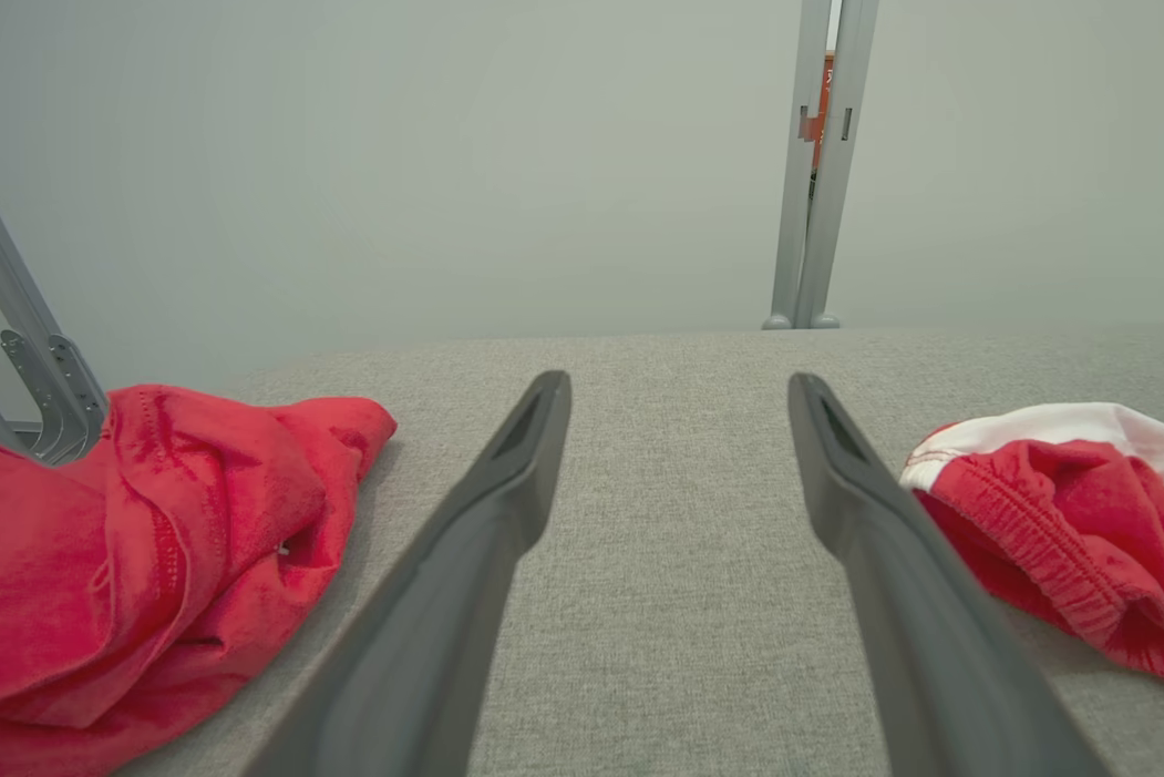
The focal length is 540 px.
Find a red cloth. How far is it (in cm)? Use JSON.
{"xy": [147, 556], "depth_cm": 15.7}
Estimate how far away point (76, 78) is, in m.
0.55
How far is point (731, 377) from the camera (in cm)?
35.4
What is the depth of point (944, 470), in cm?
19.3
